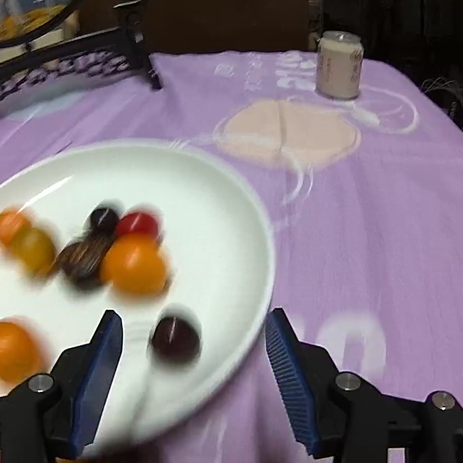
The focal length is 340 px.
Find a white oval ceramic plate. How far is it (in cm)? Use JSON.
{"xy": [217, 238], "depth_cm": 23.7}
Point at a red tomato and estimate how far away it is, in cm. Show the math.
Pixel: (135, 223)
Endpoints: (118, 223), (158, 224)
Size in pixels = √((158 − 118)² + (224 − 223)²) = 40 px
True size ≈ 2.8 cm
Depth = focal length × true size ÷ size in pixels = 340 × 2.8 ÷ 40 = 23.8 cm
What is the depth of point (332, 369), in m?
0.08
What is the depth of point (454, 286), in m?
0.19
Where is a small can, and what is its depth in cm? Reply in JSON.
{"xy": [339, 49], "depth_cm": 36.9}
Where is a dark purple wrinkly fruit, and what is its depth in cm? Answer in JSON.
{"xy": [174, 340], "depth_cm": 16.6}
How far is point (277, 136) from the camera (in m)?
0.35
